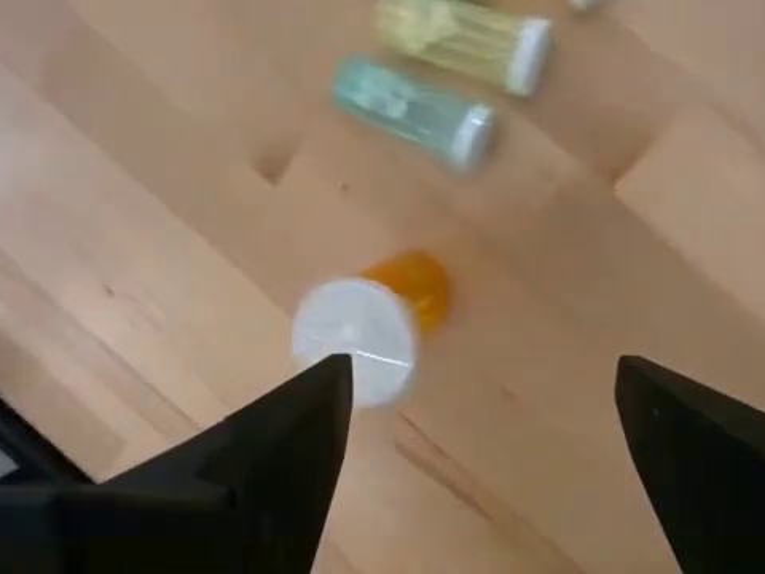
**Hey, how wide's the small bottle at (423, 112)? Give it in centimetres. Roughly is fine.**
2 centimetres

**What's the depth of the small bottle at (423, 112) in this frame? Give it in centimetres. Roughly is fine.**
19 centimetres

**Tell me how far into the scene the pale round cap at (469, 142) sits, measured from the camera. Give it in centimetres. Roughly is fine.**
18 centimetres

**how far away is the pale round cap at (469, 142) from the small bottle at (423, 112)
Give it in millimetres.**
23 millimetres

